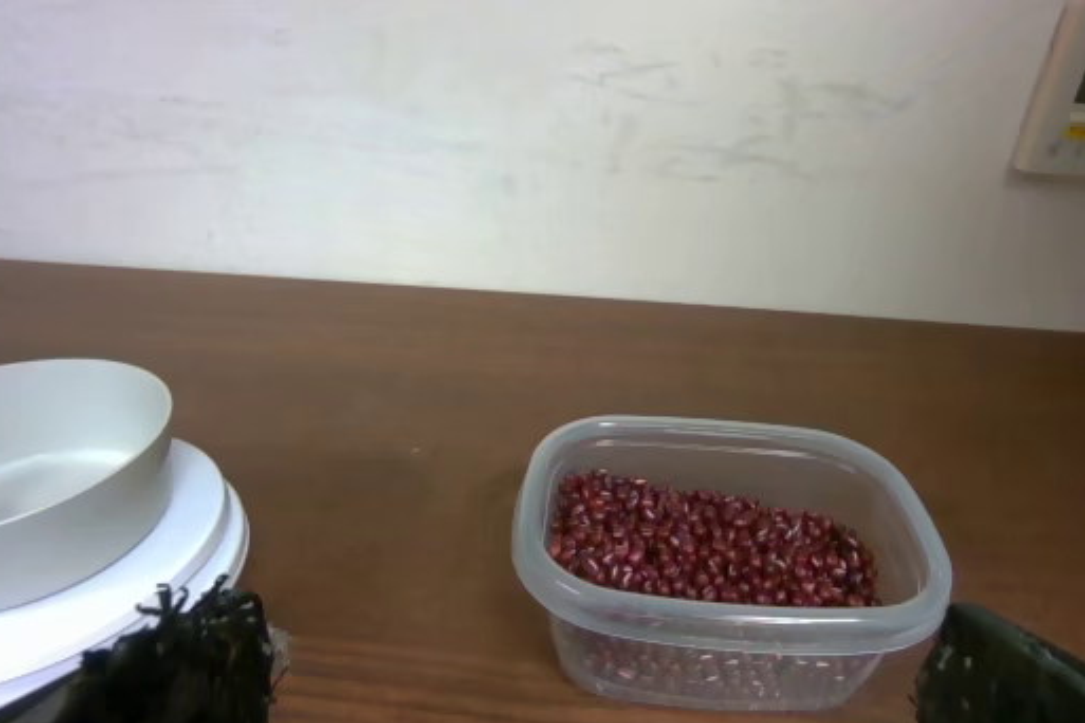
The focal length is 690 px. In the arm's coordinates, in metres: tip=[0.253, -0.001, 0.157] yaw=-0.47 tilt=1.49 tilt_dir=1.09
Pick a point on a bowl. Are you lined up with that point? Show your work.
Bowl: pixel (56, 423)
Spot straight below the gripper: below the picture
Offset right in the picture ~ -0.247 m
Offset up in the picture ~ 0.193 m
Picture right, in the arm's axes = (cos(yaw), sin(yaw)) = (cos(-0.47), sin(-0.47)) = (0.892, -0.453)
Picture up, in the arm's axes = (-sin(yaw), cos(yaw)) = (0.453, 0.892)
Move = offset right * picture right + offset up * picture up = -0.247 * (0.892, -0.453) + 0.193 * (0.453, 0.892) = (-0.133, 0.284) m
New position = tip + move = (0.253, -0.001) + (-0.133, 0.284) = (0.120, 0.283) m
Distance to move = sqrt((-0.133)**2 + 0.284**2) = 0.314 m
Lined up (within 0.02 m)? 0.314 >= 0.02, so no
